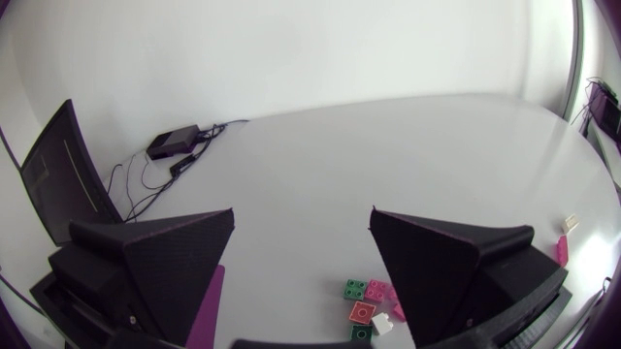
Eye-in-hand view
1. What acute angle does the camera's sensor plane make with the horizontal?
46 degrees
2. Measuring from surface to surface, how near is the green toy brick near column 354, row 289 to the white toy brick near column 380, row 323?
0.04 m
